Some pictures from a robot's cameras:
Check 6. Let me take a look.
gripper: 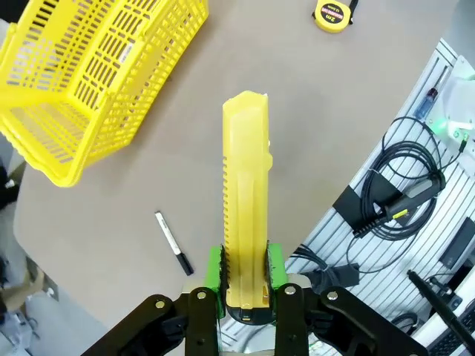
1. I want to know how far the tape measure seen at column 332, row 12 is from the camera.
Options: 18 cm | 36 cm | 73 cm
36 cm
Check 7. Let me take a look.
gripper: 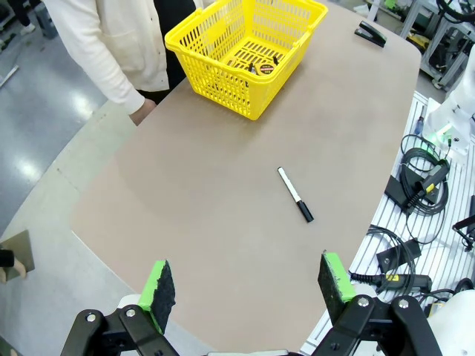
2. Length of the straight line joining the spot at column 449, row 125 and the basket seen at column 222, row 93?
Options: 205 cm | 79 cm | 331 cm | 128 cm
79 cm
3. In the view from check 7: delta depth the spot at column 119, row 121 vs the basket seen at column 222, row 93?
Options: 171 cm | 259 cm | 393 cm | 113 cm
113 cm
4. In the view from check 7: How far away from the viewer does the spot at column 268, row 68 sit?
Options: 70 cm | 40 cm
70 cm
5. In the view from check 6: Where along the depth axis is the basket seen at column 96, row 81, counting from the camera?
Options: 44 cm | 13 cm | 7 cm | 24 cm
44 cm
